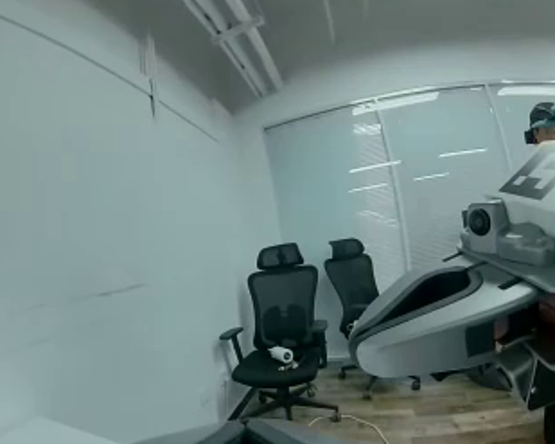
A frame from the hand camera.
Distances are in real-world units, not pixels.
A straight line from pixel (x=223, y=62) to pixel (x=369, y=252) would be 2.52 metres long.
Pixel (x=369, y=252) is at a depth of 2.49 metres.
Of pixel (x=223, y=62) and pixel (x=342, y=432), the more remote from the camera is pixel (x=223, y=62).
In this image, the depth of pixel (x=189, y=112) is roughly 1.91 metres.
The depth offset of pixel (x=124, y=112) relative to pixel (x=63, y=317) is 0.55 metres.
Along the camera's viewing axis, pixel (x=229, y=186) is 2.31 metres out.
The actual distance between pixel (x=124, y=112) and pixel (x=63, y=317) is close to 1.02 metres.
